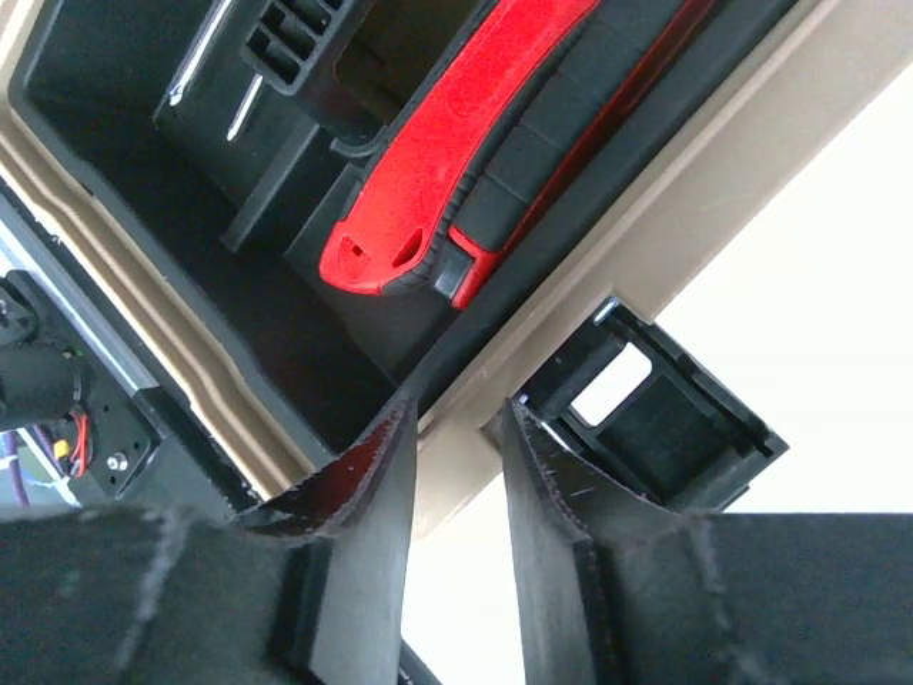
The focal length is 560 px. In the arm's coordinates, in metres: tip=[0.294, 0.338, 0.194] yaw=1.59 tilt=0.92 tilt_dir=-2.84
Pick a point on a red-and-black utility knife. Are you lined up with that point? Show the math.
Red-and-black utility knife: pixel (549, 74)
Where the gripper would land if lowered vertically: (469, 405)
Gap right in the picture ≈ 0.023 m
Gap up in the picture ≈ 0.091 m
Picture right, in the arm's axes = (cos(yaw), sin(yaw)) = (cos(1.59), sin(1.59)) = (-0.019, 1.000)
Picture up, in the arm's axes = (-sin(yaw), cos(yaw)) = (-1.000, -0.019)
Move = gap right × picture right + gap up × picture up = 0.023 × (-0.019, 1.000) + 0.091 × (-1.000, -0.019) = (-0.091, 0.021) m
New position = tip + move = (0.294, 0.338) + (-0.091, 0.021) = (0.203, 0.359) m
Distance to move = √((-0.091)² + 0.021²) = 0.093 m
Lined up (within 0.02 m)? 0.093 ≥ 0.02, so no
